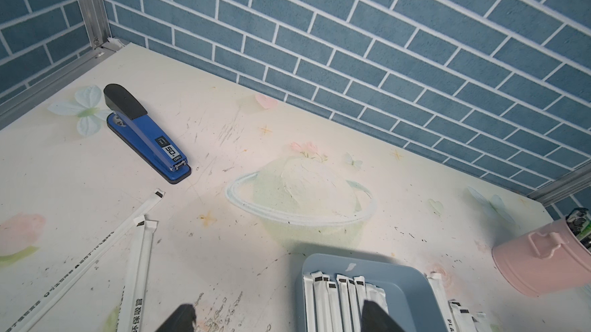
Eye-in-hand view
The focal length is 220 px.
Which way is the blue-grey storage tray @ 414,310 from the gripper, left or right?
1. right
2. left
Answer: 1.
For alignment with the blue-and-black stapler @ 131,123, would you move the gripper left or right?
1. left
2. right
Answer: 1.
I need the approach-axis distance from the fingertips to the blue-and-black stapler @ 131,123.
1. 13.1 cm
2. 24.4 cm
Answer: 2.
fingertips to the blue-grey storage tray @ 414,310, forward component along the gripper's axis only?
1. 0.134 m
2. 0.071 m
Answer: 1.
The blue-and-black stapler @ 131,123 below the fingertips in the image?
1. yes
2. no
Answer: 2.
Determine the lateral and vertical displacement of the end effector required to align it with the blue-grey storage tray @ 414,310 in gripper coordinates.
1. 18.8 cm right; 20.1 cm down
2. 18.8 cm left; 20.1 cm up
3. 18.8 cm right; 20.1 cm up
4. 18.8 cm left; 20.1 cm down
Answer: 1.
